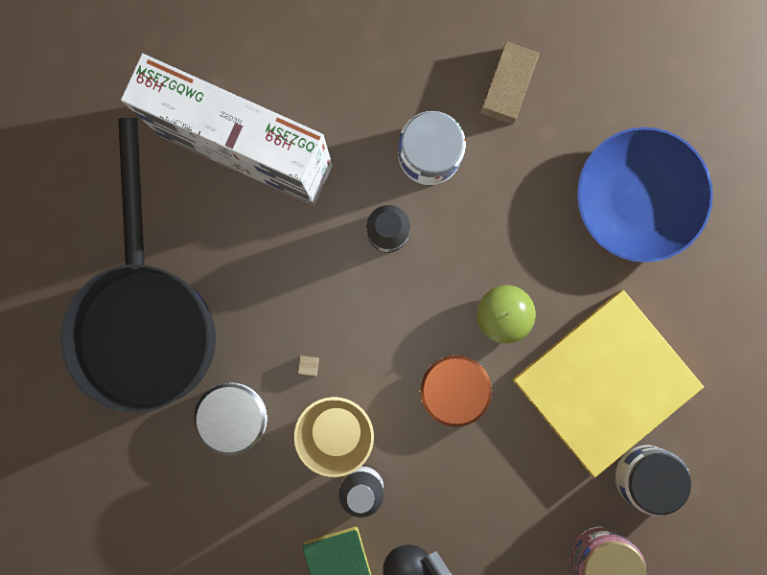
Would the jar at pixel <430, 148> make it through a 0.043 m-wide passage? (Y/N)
N
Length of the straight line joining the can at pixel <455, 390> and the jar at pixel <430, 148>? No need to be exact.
The segment joining the can at pixel <455, 390> and the jar at pixel <430, 148> has a length of 0.3 m.
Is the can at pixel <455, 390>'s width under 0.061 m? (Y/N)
N
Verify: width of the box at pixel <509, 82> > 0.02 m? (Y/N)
Y
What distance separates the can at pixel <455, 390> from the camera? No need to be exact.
The range from the camera to the can at pixel <455, 390> is 1.8 m.
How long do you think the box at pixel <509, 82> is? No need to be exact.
A ruler laid along the box at pixel <509, 82> would read about 0.1 m.
